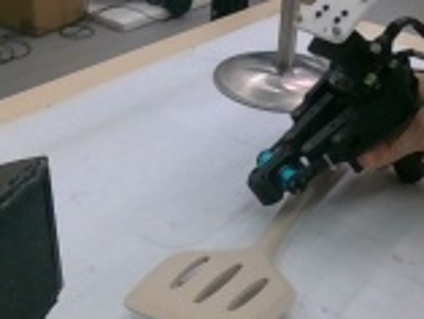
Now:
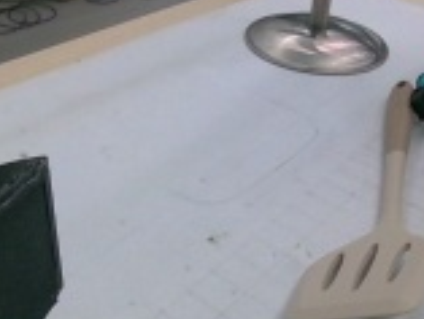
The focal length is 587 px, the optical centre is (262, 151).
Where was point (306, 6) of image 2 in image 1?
[273, 44]
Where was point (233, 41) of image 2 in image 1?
[203, 82]
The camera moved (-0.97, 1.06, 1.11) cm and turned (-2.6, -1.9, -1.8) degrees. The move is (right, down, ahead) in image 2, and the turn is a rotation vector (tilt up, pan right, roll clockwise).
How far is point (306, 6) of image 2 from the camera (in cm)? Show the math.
Same point in image 1: (273, 44)
Lens distortion: small
Corrected for the turn = (273, 44) rotated by (2.6, 1.9, 1.8) degrees = (297, 17)
Disparity in y = 17 - 6 = 11 px
Pixels from centre = 17 - 151 = -134 px
Depth = (focal length * move down - pixels from centre * move ahead) / disparity = (587 * 1.06 - (-134) * 1.11) / 11 = (622.22 - (-148.74)) / 11 = 770.96 / 11 = 70.1 cm
